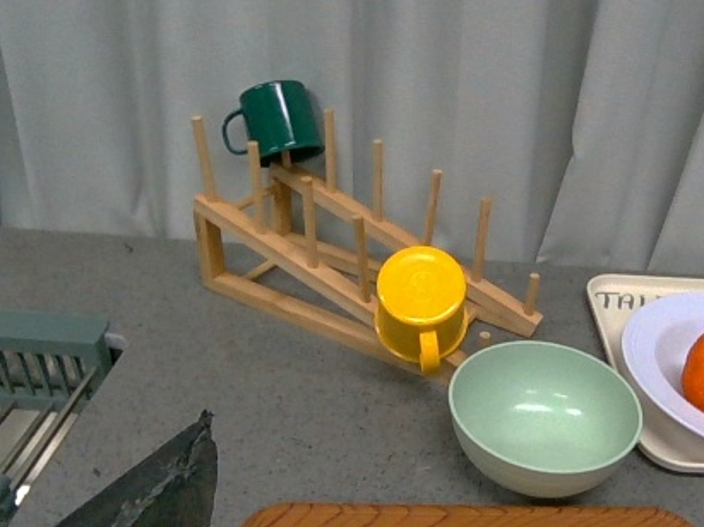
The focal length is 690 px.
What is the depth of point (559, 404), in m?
0.538
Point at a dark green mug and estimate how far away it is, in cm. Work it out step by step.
Location: (274, 108)
Endpoints: (263, 82), (275, 157)
Size in the image = sqrt((275 - 263)^2 + (157 - 82)^2) = 76 px
True size ≈ 7.1 cm
Depth = focal length * true size / size in the image = 690 * 7.1 / 76 = 64.5 cm
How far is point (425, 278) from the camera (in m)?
0.512
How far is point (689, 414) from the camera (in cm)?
52.3
